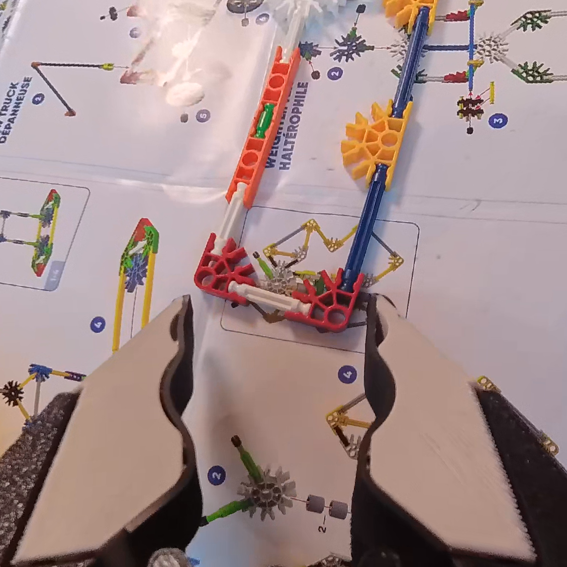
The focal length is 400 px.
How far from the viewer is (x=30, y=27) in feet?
0.787

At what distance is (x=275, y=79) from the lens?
0.633 ft

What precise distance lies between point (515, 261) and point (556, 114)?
63 millimetres

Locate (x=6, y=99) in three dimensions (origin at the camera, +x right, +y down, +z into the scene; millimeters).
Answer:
(-142, -91, 225)

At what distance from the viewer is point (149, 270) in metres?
0.175

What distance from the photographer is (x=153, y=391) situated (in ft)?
0.292

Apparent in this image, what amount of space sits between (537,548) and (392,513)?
2.2cm

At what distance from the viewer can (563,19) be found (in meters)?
0.184

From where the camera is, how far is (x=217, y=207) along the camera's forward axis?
18.1 cm

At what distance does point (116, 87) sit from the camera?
215 millimetres

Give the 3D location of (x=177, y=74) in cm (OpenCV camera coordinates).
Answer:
(-5.1, -9.7, 21.1)

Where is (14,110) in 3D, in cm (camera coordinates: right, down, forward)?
(-13.6, -8.4, 22.1)

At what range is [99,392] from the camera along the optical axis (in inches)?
3.49

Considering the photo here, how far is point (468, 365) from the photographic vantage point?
0.140 metres

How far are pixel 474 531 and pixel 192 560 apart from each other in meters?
0.111
